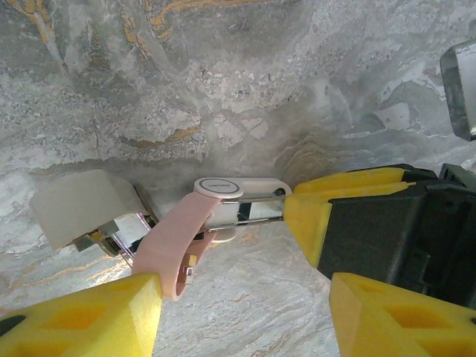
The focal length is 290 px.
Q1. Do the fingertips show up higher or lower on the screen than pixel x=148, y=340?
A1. higher

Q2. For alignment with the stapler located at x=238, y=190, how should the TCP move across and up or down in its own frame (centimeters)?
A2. 0.4 centimetres left, 0.1 centimetres up

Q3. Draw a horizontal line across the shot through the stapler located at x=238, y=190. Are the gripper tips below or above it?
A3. below

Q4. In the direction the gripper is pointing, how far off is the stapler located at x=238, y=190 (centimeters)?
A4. 6.6 centimetres

